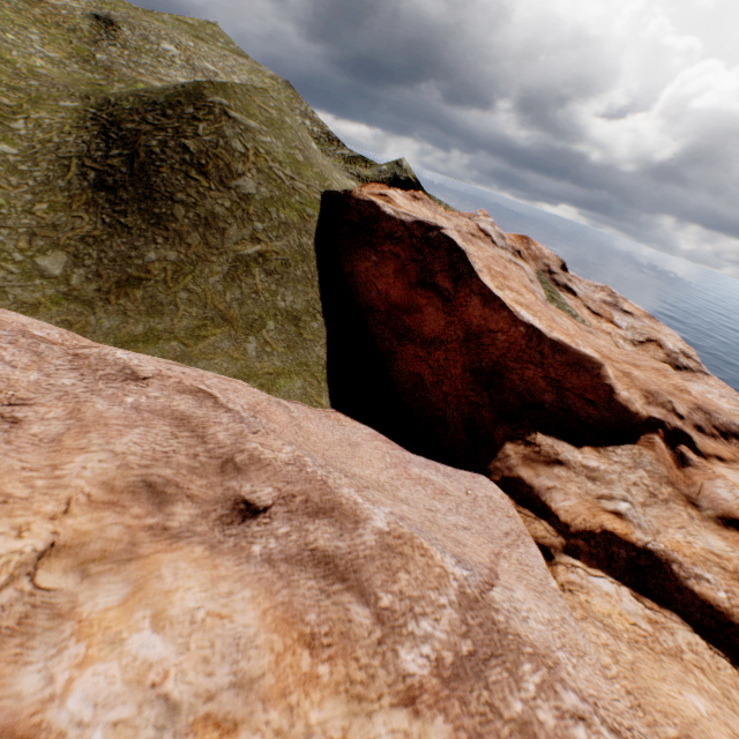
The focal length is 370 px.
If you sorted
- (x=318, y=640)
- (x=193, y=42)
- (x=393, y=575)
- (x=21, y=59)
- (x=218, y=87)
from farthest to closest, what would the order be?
(x=193, y=42), (x=21, y=59), (x=218, y=87), (x=393, y=575), (x=318, y=640)

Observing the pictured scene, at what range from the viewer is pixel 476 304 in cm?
2123

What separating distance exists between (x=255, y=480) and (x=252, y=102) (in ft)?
87.0

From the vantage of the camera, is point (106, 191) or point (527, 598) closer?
point (527, 598)

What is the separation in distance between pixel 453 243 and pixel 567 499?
1528 centimetres

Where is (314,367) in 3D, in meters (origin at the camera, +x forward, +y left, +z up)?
(20.66, 3.07, 0.10)

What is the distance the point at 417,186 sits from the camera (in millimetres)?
43031

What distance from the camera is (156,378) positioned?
14.4 metres

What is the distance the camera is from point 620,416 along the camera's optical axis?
22.5 m

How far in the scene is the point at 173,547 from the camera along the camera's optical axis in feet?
34.4

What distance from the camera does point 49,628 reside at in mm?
8680

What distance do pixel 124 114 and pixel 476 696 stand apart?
33.1 m

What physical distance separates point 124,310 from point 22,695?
14180 mm

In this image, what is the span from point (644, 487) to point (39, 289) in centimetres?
3175

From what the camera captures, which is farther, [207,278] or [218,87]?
[218,87]

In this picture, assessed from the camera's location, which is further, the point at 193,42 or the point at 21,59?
the point at 193,42

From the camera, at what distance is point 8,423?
11133 millimetres

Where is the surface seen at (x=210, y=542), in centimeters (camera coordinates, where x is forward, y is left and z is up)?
(1080, 464, -504)

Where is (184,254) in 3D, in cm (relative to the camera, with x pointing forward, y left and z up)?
(1939, 973, 603)

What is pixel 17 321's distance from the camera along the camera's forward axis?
14.4 meters

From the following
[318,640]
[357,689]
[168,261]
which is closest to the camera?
[357,689]

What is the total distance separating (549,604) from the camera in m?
12.3

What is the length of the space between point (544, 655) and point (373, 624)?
4.72 metres
